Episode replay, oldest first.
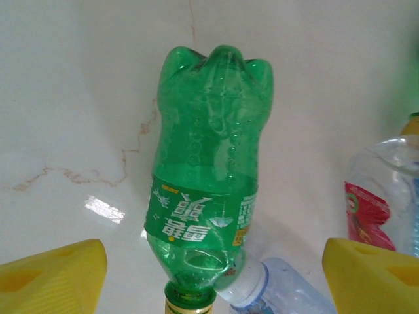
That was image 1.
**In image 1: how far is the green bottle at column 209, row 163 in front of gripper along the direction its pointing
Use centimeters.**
3.8 centimetres

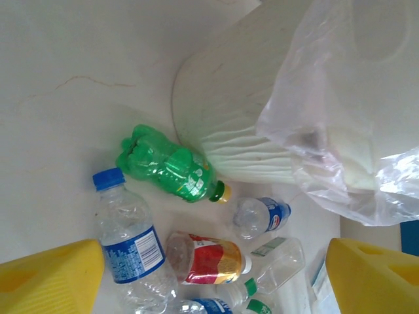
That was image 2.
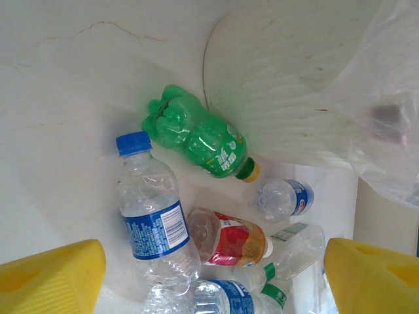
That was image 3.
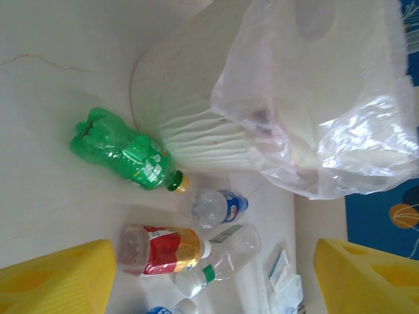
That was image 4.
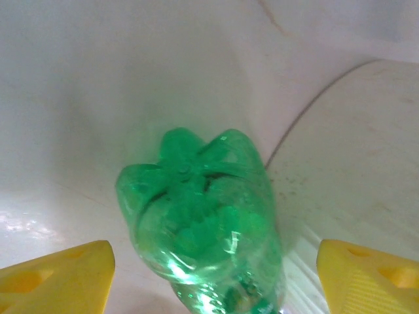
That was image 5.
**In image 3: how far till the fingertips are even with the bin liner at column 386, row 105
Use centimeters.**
8.4 centimetres

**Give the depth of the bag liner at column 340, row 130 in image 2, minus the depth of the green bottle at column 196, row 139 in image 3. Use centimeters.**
-7.6 centimetres

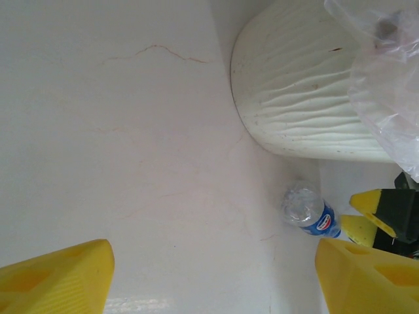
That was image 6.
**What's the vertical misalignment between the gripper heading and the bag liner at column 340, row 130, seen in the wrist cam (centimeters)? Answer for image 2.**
Up: 1.2 centimetres

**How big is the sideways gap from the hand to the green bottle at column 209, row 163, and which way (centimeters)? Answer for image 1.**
Left: 0.2 centimetres

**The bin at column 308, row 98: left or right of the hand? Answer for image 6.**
Right

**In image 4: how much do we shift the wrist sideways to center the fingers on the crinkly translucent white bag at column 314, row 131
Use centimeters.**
Right: 7.8 centimetres

